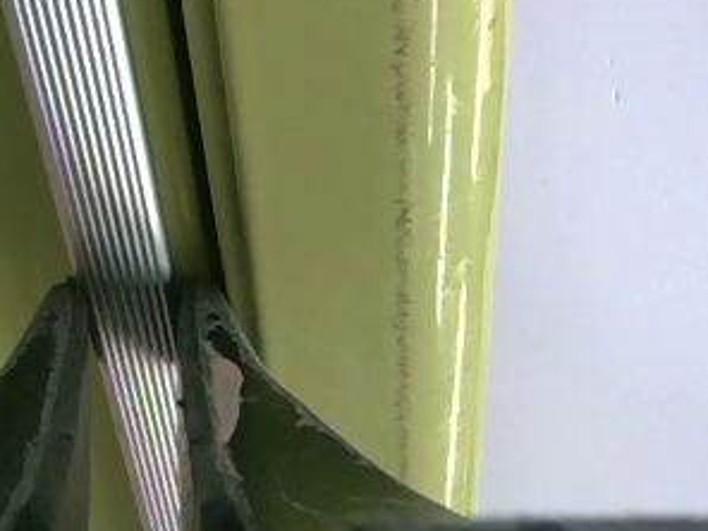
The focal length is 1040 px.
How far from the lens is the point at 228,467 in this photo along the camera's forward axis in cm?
8.4

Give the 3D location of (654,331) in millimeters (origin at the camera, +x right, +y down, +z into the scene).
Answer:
(189, 41, 729)

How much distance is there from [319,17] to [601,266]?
0.616 meters

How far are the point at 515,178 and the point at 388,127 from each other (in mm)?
565

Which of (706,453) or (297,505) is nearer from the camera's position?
(297,505)

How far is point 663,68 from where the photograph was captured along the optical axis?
66.1 cm

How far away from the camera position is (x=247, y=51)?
115 millimetres

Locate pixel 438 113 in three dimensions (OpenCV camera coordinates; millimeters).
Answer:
(9, -18, 122)

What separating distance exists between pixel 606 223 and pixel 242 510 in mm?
646

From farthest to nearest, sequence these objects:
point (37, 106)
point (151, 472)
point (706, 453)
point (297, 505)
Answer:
point (706, 453), point (151, 472), point (37, 106), point (297, 505)

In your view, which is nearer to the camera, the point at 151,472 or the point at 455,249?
the point at 455,249

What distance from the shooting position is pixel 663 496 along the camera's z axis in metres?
0.780

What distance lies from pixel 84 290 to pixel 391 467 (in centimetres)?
5.6

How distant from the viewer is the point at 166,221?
5.07 inches

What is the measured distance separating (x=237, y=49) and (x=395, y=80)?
0.060 ft

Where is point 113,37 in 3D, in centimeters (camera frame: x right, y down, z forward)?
(-2.7, -2.5, 11.1)

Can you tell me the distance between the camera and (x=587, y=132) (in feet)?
2.203

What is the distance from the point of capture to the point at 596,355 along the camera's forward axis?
2.402 ft

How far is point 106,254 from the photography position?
13.1 centimetres

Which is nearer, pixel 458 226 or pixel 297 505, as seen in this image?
pixel 297 505

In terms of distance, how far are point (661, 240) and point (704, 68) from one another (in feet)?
0.365

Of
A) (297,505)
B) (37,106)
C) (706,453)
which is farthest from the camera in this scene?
(706,453)

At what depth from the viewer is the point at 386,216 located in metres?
0.131
